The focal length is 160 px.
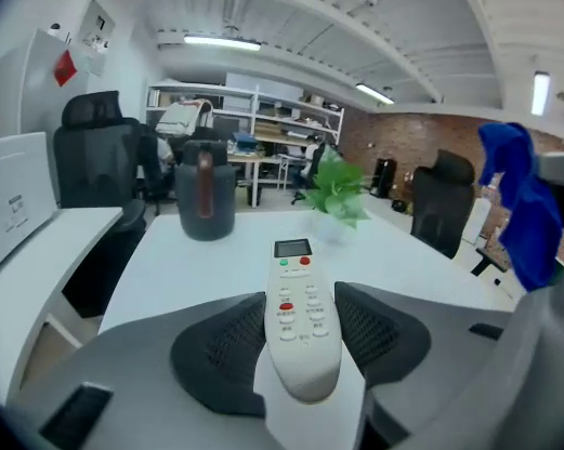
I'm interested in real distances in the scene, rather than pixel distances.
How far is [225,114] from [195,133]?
180.7 centimetres

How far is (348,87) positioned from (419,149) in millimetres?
2462

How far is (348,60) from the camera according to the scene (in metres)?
2.045

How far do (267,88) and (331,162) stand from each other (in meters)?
4.789

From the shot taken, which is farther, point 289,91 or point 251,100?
point 289,91

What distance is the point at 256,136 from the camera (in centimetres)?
274.9

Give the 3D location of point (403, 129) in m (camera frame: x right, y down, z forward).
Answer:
(3.201, -2.502, 3.189)

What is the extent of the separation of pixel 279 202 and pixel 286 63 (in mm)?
2940

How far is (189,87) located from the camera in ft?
6.659

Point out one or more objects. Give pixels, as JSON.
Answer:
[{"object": "cloth", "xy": [516, 202]}]

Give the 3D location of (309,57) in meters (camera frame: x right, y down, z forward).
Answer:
(0.469, -3.370, 2.281)

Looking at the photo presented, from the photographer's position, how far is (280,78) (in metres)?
2.789

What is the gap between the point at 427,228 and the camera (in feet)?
2.503

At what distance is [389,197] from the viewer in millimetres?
4096

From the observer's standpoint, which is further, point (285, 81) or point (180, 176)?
point (285, 81)

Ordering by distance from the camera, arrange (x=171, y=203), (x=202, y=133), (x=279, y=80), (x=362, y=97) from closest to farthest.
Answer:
(x=202, y=133) → (x=171, y=203) → (x=279, y=80) → (x=362, y=97)

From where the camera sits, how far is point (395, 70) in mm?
1867

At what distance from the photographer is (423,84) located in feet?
5.716
